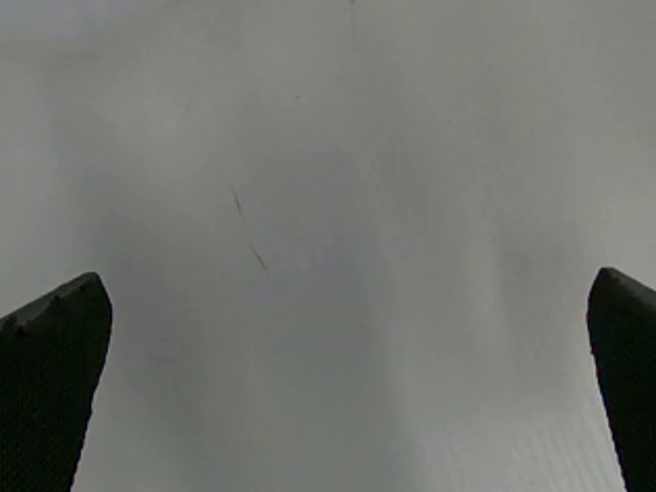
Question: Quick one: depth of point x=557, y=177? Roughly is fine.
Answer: 242 mm

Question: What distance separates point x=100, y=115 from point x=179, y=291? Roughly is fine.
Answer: 64 mm

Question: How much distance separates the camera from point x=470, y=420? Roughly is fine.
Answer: 246 mm

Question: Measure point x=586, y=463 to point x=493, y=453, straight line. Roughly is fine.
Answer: 27 mm

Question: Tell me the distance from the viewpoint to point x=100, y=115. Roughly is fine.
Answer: 266 mm

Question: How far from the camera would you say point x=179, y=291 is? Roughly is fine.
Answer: 261 mm

